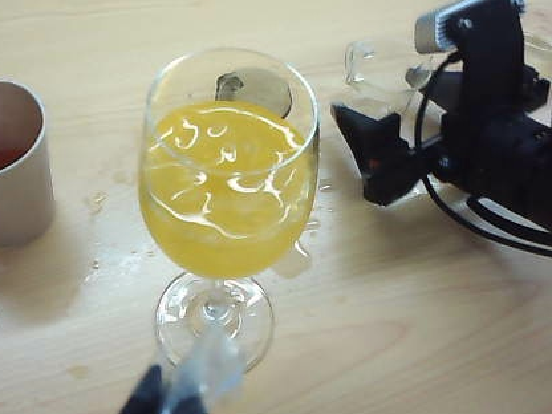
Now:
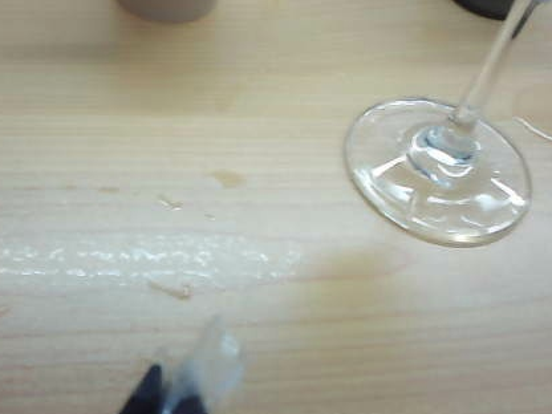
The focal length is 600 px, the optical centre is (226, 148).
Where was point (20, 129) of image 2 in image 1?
out of view
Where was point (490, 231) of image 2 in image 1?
[247, 363]
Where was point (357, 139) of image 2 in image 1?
[161, 314]
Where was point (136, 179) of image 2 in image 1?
[16, 390]
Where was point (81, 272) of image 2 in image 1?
out of view
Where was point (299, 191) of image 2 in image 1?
[126, 367]
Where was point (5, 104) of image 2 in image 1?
out of view
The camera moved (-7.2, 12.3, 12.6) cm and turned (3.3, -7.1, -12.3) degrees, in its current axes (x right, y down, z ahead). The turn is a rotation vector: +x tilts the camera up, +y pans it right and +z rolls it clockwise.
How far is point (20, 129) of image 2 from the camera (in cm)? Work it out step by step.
In image 1: out of view, so can't triangulate
Estimated depth ≈ 23.9 cm
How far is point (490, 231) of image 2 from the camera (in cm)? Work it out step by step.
In image 1: (247, 363)
Lens distortion: small
Without the rotation = (247, 363) rotated by (-3.3, 7.1, 12.3) degrees = (271, 412)
Shift in x = 271 - 490 = -219 px
Pixels from centre = 271 - 226 = 45 px
Depth = (focal length * move right - pixels from centre * move ahead) / shift = (600 * (-7.2) - 45 * 12.6) / (-219) = (-4320 - 567) / (-219) = -4887 / (-219) = 22.3 cm
